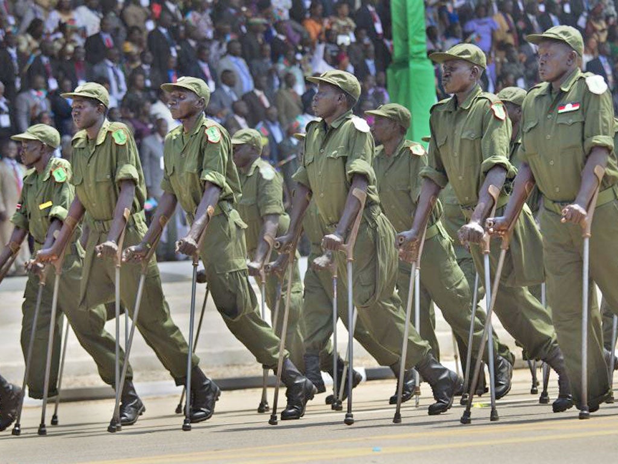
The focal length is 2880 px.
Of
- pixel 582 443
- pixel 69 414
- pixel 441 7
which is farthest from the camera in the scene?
pixel 441 7

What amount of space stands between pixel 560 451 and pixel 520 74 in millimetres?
29882

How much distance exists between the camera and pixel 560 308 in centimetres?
1587

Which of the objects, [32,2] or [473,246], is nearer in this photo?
[473,246]

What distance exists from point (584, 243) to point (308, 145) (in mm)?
3676

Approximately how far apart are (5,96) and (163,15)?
339 centimetres

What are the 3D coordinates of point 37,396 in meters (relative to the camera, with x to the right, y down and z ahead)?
(-1.93, 1.17, 20.48)

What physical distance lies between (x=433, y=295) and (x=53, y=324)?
2.77 metres

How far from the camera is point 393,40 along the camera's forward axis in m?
39.8

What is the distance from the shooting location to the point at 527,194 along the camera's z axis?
16.1 metres

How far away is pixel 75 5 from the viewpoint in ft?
115

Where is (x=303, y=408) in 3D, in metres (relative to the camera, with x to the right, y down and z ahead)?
(-0.04, 1.12, 18.39)

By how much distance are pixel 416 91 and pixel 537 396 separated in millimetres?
18724

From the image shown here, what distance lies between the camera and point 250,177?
22859 millimetres

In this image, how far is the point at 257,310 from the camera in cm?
1891

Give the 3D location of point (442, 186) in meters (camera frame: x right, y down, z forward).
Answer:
(0.82, -0.28, 17.81)

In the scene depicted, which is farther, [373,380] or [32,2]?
[32,2]

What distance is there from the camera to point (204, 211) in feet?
58.0

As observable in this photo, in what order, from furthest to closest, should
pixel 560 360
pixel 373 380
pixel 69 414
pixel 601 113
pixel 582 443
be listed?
pixel 373 380
pixel 69 414
pixel 560 360
pixel 601 113
pixel 582 443

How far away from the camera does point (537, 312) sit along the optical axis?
18.8m

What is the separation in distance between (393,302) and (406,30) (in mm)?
21708

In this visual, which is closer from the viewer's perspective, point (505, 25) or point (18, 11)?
point (18, 11)

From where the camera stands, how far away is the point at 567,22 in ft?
142
